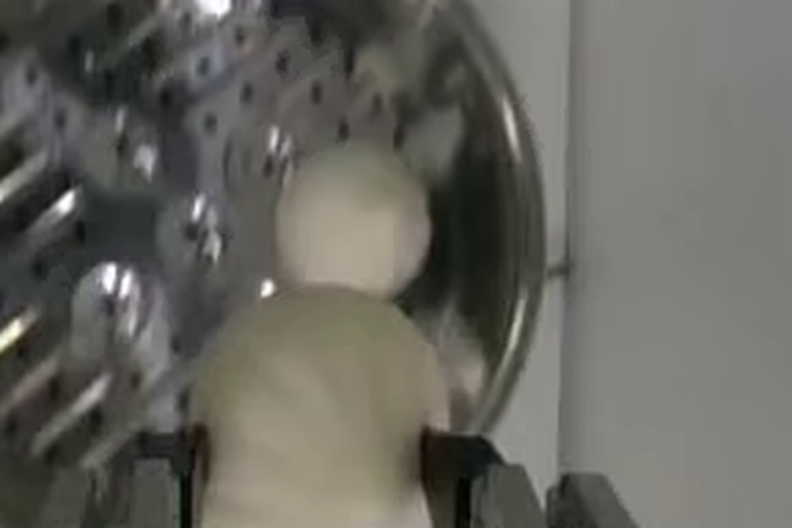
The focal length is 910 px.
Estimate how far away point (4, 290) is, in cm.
40.4
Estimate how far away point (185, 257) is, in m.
0.430
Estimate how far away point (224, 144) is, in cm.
43.9
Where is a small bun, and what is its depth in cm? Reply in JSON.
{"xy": [358, 213], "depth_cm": 41.3}
